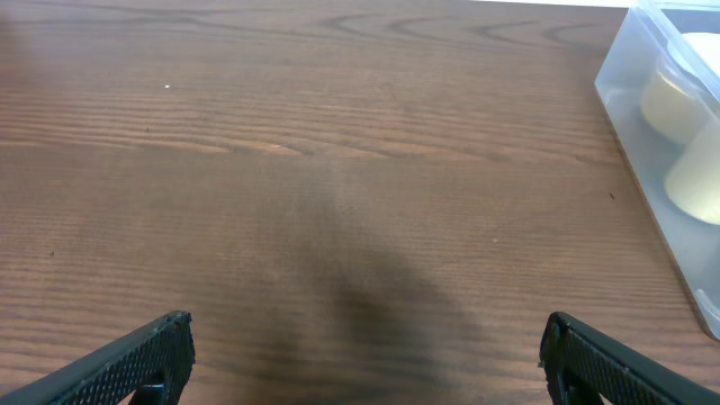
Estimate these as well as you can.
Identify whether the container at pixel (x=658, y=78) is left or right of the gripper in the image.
Right

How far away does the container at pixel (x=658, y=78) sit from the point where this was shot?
28.4 cm

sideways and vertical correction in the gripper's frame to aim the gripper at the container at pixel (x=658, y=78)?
23.3 cm to the right, then 3.6 cm up

